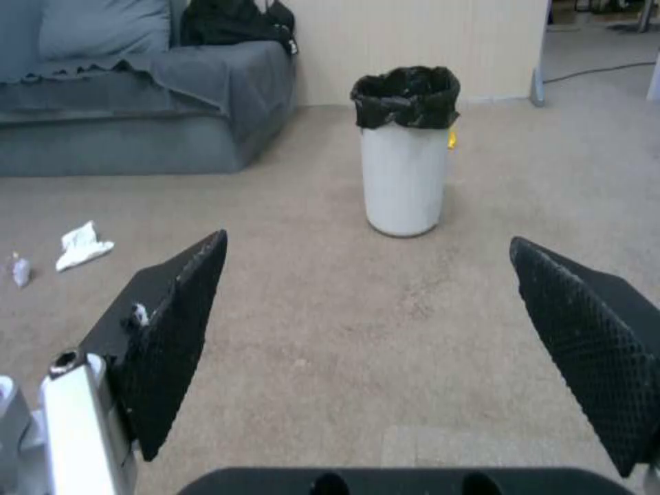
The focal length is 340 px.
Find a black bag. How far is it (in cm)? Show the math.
Pixel: (381, 105)
Opposite edges: (350, 97), (456, 97)
Apparent span = 456 - 350 = 106 px
True span ≈ 22.8 cm
Depth = focal length * true span / apparent span = 340 * 22.8 / 106 = 73.1 cm
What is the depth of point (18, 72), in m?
1.228
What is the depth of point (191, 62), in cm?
111.7
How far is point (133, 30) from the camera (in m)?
1.515
